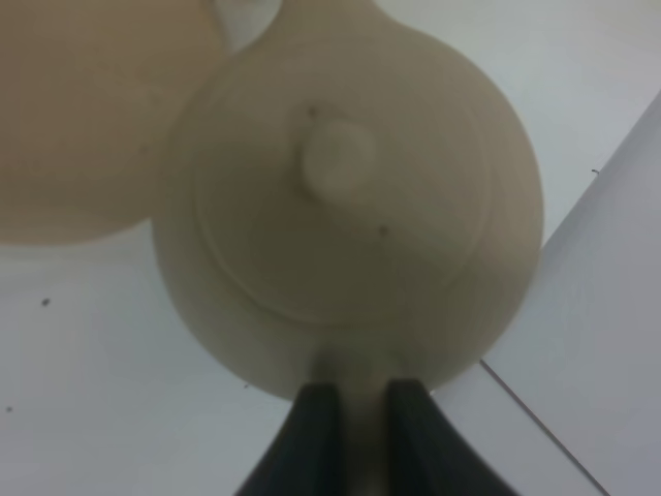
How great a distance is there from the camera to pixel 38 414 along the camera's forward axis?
28.7 centimetres

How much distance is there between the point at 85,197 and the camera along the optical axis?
225mm

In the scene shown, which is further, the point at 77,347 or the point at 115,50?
the point at 77,347

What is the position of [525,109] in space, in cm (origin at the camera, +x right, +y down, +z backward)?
(10.9, -7.9, -34.6)

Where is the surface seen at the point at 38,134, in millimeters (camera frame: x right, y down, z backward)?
(-93, -38, -202)

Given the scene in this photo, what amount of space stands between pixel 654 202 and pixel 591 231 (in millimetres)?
46

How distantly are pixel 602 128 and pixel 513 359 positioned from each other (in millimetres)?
184

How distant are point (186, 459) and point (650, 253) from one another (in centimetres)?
33.4

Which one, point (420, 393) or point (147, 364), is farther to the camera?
point (147, 364)

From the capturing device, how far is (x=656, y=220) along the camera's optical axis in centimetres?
42.9

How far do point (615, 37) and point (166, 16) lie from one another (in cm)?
26.4

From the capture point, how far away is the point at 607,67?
0.366 metres

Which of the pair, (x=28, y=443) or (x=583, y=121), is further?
(x=583, y=121)

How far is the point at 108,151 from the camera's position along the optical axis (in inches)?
8.61

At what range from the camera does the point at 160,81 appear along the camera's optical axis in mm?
212

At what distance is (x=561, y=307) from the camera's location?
467 mm

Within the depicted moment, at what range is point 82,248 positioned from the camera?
245 millimetres
